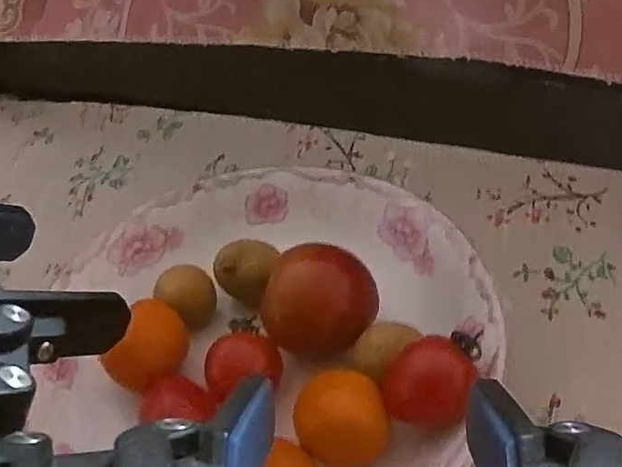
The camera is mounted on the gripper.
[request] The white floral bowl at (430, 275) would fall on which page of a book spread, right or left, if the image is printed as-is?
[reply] right
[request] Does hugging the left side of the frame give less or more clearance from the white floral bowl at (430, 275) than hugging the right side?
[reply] more
